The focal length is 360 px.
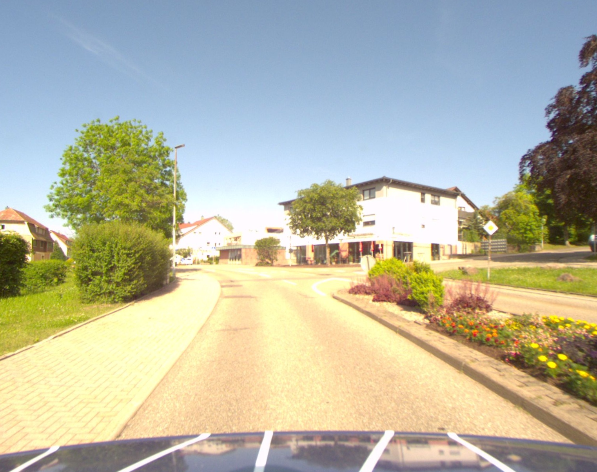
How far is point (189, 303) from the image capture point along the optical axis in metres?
10.7

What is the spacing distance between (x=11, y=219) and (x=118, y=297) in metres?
84.7

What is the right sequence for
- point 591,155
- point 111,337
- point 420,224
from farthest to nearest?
point 420,224 → point 591,155 → point 111,337

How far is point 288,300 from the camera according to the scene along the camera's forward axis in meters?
11.4

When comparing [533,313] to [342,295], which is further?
[342,295]

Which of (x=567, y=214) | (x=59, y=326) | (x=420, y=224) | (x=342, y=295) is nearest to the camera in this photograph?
(x=59, y=326)

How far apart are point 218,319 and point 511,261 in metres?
30.5

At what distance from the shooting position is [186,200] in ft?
93.0

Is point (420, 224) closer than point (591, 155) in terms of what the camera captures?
No

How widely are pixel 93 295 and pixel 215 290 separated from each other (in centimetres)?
628

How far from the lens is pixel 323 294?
13.0m

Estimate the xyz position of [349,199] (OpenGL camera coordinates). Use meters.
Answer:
(4.73, 3.47, -35.46)

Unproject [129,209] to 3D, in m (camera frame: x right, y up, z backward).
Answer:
(-6.26, 0.94, -12.69)

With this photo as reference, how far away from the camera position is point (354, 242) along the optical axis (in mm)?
51216

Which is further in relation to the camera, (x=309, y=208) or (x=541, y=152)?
(x=309, y=208)

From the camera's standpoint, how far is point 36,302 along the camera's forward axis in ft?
31.2

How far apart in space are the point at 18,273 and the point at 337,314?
10697 millimetres

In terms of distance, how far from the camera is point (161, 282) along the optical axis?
43.0 feet

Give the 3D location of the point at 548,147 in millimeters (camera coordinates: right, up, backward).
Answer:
(17782, 6287, -27762)

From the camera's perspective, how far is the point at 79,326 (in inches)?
258

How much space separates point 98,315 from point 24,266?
589 centimetres

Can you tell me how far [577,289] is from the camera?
11.9 m

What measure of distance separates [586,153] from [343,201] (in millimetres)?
16537
